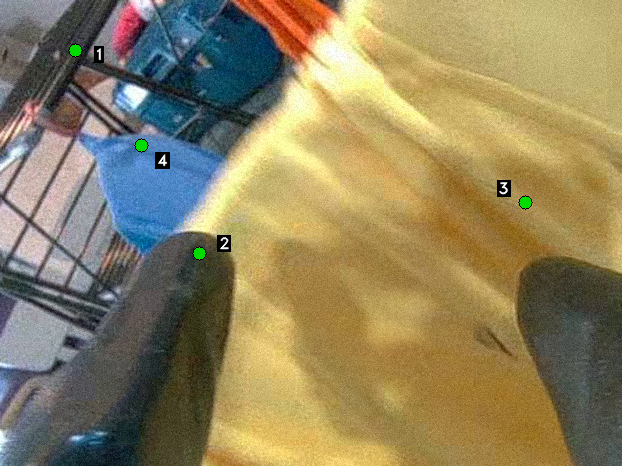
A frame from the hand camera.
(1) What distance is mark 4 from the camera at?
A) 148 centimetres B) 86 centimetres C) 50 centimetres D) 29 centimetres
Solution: B
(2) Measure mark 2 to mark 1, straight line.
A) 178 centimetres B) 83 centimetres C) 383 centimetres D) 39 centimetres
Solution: B
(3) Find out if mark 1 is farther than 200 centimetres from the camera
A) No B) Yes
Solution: A
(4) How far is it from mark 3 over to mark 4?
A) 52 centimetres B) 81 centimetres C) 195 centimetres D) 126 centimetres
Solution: B
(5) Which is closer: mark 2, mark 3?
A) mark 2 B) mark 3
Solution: A
